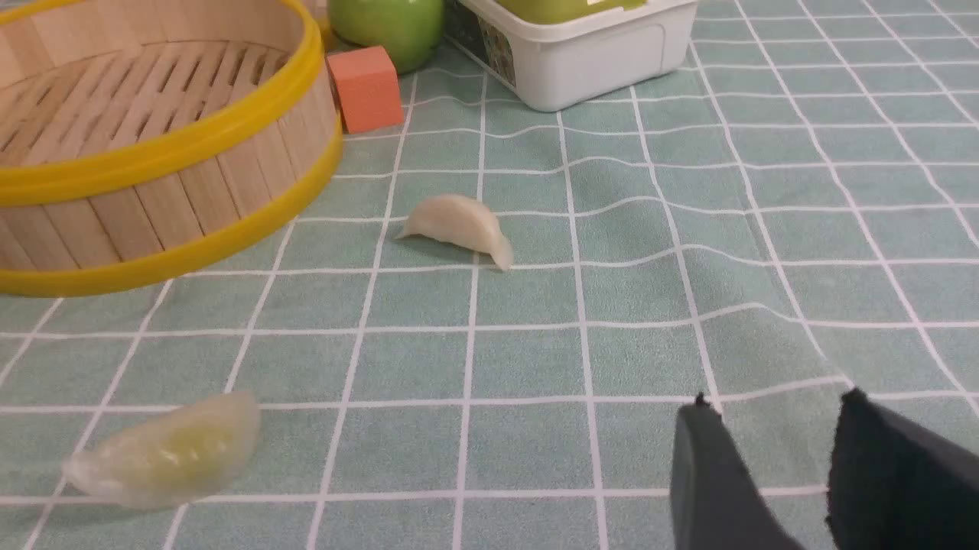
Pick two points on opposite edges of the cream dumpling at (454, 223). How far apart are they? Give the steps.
Real size ≈ 4.9 cm
Edge pixels: (411, 210), (509, 240)
Size in pixels = √((509 − 411)² + (240 − 210)²) = 102 px
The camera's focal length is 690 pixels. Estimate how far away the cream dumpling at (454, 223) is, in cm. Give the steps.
Distance = focal length × real size / size in pixels = 690 × 4.9 / 102 = 33.1 cm
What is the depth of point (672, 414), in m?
0.259
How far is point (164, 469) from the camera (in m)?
0.230
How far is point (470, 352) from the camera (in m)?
0.287
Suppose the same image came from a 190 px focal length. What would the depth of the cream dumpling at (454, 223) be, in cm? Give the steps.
Distance = focal length × real size / size in pixels = 190 × 4.9 / 102 = 9.1 cm
